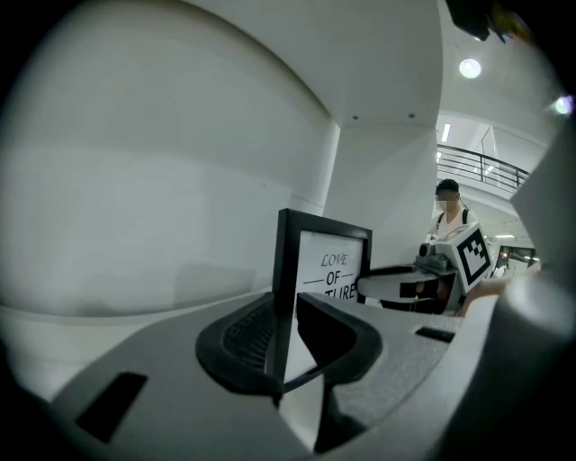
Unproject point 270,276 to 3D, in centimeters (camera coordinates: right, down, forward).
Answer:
(-3.8, 10.3, 28.2)

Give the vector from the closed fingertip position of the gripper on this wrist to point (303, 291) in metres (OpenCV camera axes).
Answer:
(0.007, 0.006, 0.013)

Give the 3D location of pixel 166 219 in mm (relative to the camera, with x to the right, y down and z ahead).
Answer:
(-144, -12, 131)

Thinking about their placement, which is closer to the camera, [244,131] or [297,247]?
[297,247]

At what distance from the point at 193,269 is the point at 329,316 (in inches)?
7.25

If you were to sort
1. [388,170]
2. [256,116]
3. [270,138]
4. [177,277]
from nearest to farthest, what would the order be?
[177,277] < [256,116] < [270,138] < [388,170]

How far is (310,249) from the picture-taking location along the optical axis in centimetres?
12.8

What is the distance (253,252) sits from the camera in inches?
9.34

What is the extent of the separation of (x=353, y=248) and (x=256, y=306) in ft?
0.429

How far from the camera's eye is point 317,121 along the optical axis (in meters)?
0.263

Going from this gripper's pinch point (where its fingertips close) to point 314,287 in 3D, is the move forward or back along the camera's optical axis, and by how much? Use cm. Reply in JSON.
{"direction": "forward", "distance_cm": 1.9}

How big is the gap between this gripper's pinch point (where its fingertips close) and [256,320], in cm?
4.2

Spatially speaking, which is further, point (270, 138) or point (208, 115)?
point (270, 138)

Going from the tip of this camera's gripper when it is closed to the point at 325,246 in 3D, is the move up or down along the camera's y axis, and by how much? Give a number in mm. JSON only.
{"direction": "up", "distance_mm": 36}

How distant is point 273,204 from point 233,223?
8.1cm

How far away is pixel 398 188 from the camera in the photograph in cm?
23.5

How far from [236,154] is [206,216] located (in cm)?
9.6

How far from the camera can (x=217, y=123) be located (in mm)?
139

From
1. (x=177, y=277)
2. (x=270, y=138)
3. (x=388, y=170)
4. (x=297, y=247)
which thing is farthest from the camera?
(x=388, y=170)

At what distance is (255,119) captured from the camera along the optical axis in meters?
0.172

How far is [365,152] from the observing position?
0.915ft

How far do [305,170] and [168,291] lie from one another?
1.064 feet

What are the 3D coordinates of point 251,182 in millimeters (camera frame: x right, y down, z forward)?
(-57, -73, 202)

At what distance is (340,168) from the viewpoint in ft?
1.064

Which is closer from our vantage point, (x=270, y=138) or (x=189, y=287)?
(x=189, y=287)

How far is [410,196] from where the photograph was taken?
21.8cm

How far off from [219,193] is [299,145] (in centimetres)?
18.4
